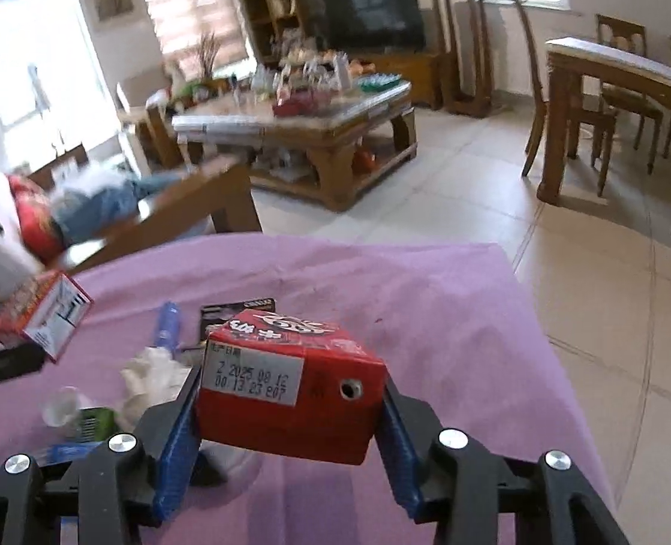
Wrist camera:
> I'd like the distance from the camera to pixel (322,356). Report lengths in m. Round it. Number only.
0.09
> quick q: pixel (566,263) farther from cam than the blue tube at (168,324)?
yes
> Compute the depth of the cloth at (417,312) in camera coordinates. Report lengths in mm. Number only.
236
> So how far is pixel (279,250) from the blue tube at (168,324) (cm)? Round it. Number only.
11
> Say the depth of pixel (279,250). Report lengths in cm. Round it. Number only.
31
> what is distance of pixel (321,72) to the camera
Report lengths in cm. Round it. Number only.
185
